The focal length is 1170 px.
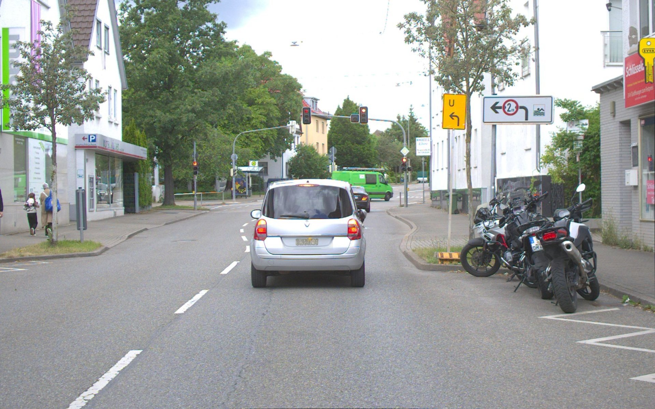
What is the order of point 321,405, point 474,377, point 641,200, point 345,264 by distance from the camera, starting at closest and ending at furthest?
point 321,405
point 474,377
point 345,264
point 641,200

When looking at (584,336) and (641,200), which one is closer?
(584,336)

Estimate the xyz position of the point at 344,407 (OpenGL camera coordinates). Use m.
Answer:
(0.13, -1.43, -8.10)

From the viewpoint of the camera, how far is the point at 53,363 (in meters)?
9.92

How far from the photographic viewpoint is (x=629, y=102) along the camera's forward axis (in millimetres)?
24431

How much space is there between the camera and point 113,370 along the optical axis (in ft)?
31.0

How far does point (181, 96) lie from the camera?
72.3m

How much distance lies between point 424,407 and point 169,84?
65.8m

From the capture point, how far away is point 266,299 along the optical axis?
50.5ft

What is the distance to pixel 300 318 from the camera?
1307cm

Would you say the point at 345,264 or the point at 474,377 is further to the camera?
the point at 345,264

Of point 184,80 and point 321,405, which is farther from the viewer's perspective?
point 184,80

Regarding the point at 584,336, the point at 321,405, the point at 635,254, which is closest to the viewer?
the point at 321,405

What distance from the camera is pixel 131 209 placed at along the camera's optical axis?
56052 millimetres

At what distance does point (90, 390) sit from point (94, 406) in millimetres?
740

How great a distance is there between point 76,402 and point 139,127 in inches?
2161

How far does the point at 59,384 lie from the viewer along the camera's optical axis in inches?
349

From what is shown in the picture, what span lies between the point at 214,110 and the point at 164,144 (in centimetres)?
390

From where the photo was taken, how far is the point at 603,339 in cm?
1178

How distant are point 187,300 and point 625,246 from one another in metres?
12.5

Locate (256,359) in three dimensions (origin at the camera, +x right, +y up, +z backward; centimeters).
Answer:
(-60, -137, -1008)

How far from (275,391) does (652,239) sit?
15.7m

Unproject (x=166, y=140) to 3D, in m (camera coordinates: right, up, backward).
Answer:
(-9.93, 3.71, -72.95)
